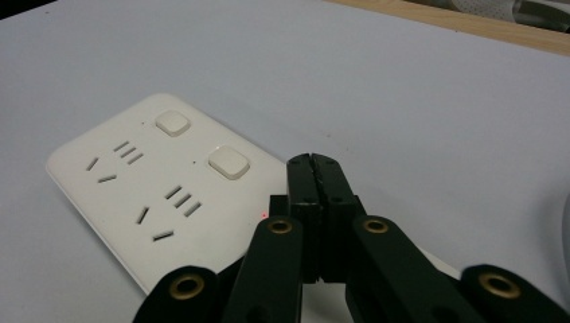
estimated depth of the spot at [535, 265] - 12.1 centimetres
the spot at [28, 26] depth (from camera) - 29.9 centimetres
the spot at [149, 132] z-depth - 14.2 centimetres
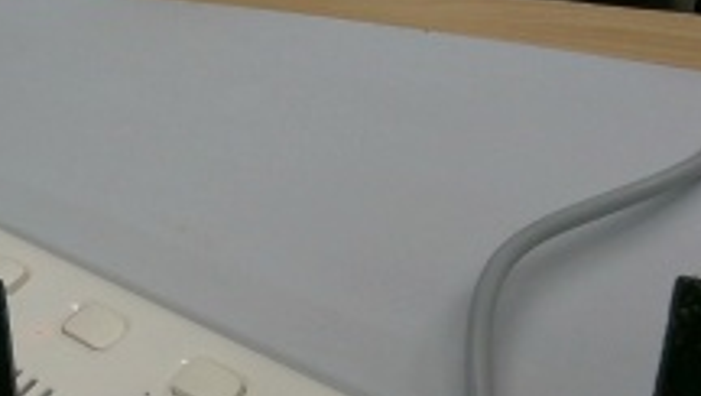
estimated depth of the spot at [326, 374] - 20.5 centimetres
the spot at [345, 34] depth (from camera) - 37.6 centimetres
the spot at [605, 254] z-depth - 23.8 centimetres
